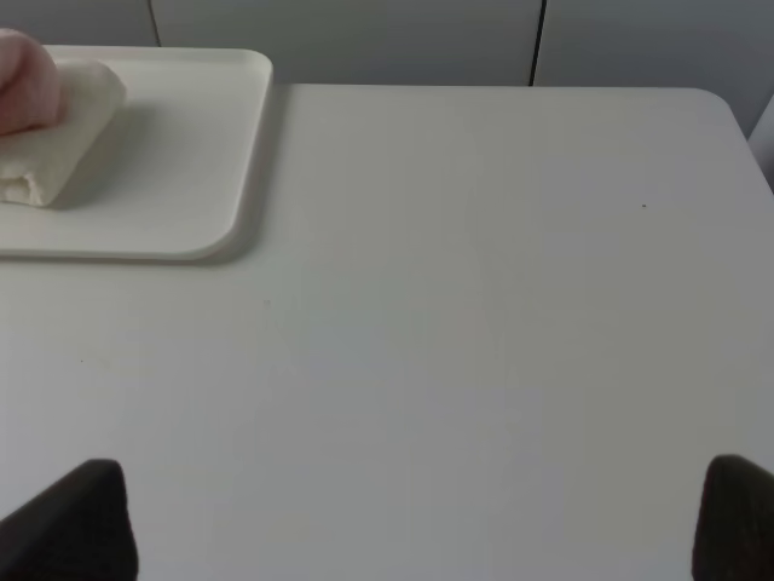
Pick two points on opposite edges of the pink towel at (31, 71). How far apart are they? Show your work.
True size ≈ 6.2 cm
Opposite edges: (31, 39), (31, 127)
Size in the image = 127 - 39 = 88 px
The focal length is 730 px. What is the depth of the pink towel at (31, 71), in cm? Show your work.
Distance = focal length * true size / size in the image = 730 * 6.2 / 88 = 51.4 cm
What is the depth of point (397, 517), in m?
0.380
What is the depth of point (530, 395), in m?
0.430
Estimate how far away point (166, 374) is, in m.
0.432
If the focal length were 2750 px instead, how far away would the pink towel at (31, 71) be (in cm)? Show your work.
Distance = focal length * true size / size in the image = 2750 * 6.2 / 88 = 193.8 cm
